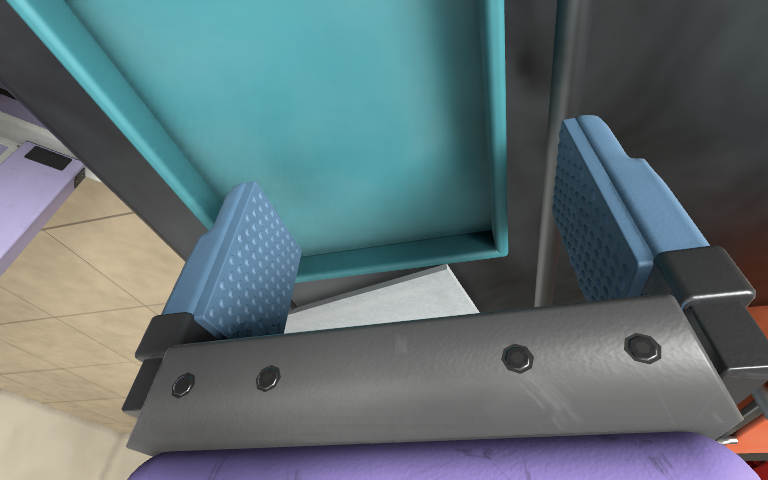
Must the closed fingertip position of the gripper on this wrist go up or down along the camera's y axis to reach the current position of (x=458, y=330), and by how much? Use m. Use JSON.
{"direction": "down", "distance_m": 0.030}

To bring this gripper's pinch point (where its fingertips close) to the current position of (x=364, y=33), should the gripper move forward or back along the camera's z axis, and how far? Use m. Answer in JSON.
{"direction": "back", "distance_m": 0.020}

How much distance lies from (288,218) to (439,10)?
4.01 inches

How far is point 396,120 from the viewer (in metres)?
0.131

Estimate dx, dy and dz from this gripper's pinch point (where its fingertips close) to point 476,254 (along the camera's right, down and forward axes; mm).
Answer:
(31, 21, 33)

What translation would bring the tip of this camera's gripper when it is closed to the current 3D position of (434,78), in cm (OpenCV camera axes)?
(0.7, -3.6, -1.1)

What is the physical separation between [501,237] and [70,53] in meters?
0.151

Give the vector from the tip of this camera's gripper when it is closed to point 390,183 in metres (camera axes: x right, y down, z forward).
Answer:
(-0.006, -0.008, 0.022)

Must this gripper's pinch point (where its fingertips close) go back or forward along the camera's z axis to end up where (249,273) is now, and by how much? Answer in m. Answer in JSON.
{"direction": "back", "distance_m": 0.017}

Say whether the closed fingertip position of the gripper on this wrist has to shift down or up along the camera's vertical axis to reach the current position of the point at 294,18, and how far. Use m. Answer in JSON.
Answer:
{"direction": "up", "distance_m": 0.048}

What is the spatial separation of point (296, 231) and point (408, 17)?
4.01 inches

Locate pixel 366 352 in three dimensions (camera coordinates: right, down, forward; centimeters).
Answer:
(-0.3, 2.0, 6.7)

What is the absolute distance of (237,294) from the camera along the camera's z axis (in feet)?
0.350

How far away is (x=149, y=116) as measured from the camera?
12.9 cm

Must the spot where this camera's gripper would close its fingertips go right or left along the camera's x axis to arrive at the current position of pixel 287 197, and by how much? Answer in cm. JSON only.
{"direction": "left", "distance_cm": 4.9}

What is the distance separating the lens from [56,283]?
5.558 feet

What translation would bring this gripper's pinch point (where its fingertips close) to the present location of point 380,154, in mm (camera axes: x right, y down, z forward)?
(-10, -17, 11)

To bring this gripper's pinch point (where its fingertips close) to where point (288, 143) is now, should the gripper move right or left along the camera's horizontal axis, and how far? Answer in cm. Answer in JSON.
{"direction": "left", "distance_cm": 4.3}

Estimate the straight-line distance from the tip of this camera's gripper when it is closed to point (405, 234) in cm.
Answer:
4.6

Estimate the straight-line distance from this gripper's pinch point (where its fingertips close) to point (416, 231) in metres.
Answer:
0.044
